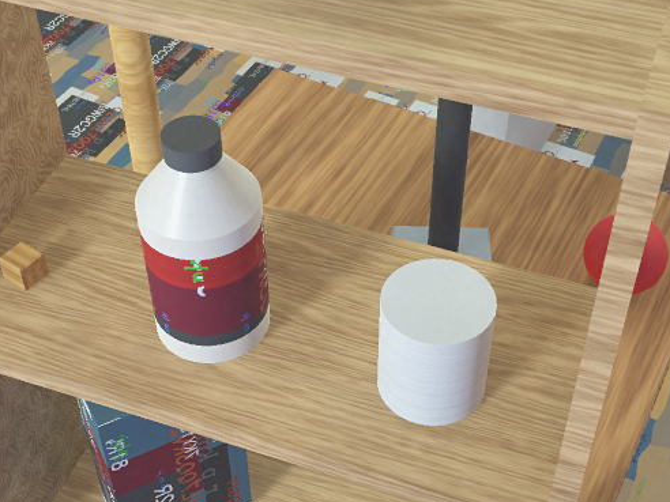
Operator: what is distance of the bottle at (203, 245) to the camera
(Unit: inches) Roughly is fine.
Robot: Approx. 23 inches.
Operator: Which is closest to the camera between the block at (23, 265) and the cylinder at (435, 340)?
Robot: The cylinder.
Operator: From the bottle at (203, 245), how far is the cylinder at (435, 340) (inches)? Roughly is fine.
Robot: Approx. 5 inches.
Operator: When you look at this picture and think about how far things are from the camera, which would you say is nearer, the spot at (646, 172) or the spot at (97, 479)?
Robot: The spot at (646, 172).
